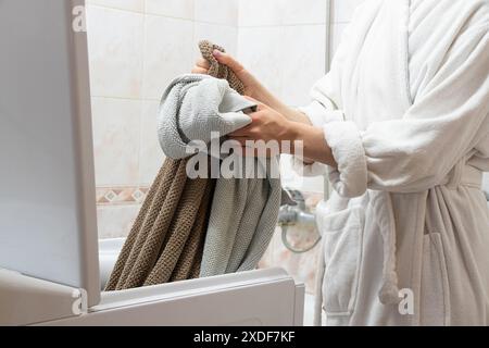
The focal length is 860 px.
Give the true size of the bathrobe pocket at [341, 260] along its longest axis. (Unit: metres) 0.26m.
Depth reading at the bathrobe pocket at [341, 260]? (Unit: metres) 2.12m.
